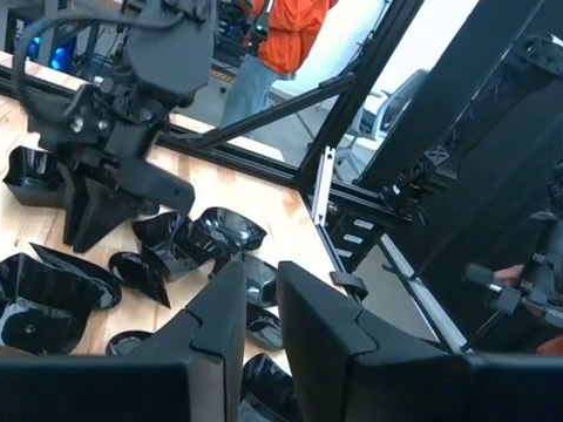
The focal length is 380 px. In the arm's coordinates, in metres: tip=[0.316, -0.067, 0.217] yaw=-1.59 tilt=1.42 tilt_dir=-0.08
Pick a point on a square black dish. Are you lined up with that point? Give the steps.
Square black dish: pixel (24, 314)
Where the gripper would land if it went straight down: below the image
Error right in the image: about -0.119 m
Error up in the image: about 0.155 m
Image right, in the arm's axes = (cos(yaw), sin(yaw)) = (cos(-1.59), sin(-1.59)) = (-0.019, -1.000)
Image up, in the arm's axes = (-sin(yaw), cos(yaw)) = (1.000, -0.019)
Move = error right * image right + error up * image up = -0.119 * (-0.019, -1.000) + 0.155 * (1.000, -0.019) = (0.157, 0.116) m
Goal = tip + move = (0.316, -0.067) + (0.157, 0.116) = (0.473, 0.049) m
Distance to move = sqrt(0.157^2 + 0.116^2) = 0.195 m
Lined up (within 0.02 m)? 0.195 >= 0.02, so no
